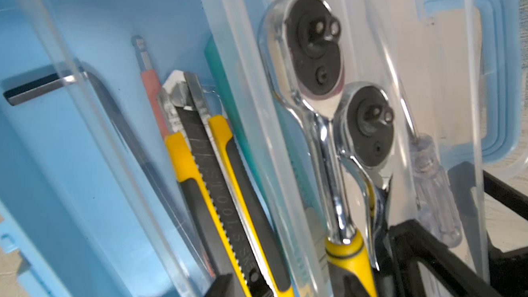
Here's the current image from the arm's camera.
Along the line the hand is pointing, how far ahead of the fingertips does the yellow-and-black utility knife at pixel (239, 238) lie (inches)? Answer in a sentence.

Only counting the approach direction, the yellow-and-black utility knife at pixel (239, 238) is forward of the fingertip plane by 1.5 inches.

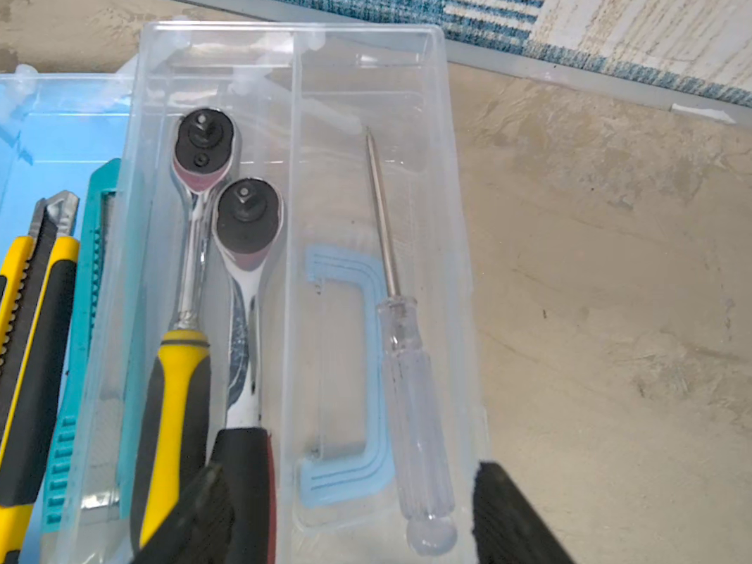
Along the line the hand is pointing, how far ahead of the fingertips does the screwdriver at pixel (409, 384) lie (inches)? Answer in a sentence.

Only counting the approach direction, the screwdriver at pixel (409, 384) is forward of the fingertip plane by 2.3 inches.

